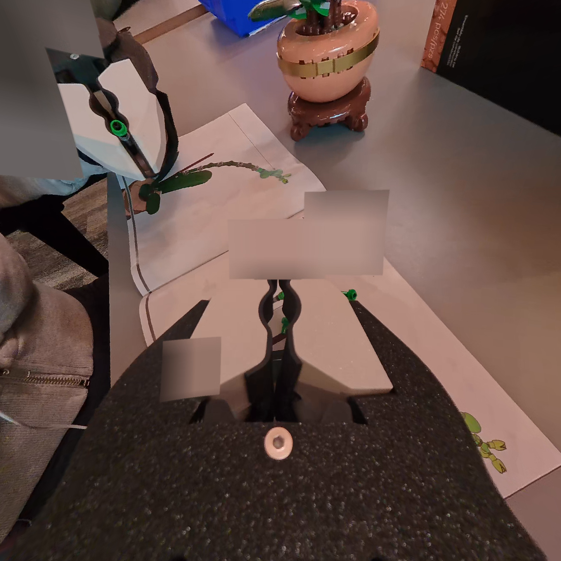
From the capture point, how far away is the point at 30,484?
8.02 inches

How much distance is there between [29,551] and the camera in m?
0.04

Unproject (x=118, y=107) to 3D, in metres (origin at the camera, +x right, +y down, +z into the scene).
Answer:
(-0.106, -0.113, 0.154)

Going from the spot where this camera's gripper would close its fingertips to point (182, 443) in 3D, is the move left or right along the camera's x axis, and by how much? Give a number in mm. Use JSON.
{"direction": "left", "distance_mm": 19}

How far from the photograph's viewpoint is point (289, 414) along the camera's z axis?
0.13 m

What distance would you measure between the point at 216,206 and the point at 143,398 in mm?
191

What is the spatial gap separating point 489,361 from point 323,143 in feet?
0.71

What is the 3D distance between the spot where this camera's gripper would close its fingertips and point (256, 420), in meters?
0.09

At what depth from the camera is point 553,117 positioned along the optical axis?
0.565 ft

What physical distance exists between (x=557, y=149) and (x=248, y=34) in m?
0.45

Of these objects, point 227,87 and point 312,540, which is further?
point 227,87

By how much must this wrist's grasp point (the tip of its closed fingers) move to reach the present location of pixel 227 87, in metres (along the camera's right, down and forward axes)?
(-0.071, -0.253, 0.178)

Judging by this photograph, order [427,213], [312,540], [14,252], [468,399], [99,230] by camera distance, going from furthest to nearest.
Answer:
[99,230]
[14,252]
[427,213]
[468,399]
[312,540]

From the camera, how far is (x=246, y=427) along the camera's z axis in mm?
52

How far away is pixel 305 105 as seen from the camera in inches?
8.66

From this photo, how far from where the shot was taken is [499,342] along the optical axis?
0.13 meters

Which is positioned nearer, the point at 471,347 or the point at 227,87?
the point at 471,347

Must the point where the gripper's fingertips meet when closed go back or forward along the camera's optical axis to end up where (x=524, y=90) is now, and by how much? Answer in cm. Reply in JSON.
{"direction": "forward", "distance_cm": 3.7}

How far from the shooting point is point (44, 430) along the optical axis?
210 millimetres

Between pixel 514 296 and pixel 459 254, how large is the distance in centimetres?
3.6

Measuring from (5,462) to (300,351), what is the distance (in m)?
0.28

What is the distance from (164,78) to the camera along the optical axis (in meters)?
0.38

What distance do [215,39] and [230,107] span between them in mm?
240

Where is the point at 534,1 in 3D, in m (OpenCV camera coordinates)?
(0.167, -0.184, 0.155)

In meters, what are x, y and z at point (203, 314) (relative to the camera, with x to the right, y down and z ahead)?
(-0.029, 0.013, 0.088)

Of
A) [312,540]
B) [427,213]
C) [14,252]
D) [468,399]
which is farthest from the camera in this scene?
[14,252]

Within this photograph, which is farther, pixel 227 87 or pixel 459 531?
pixel 227 87
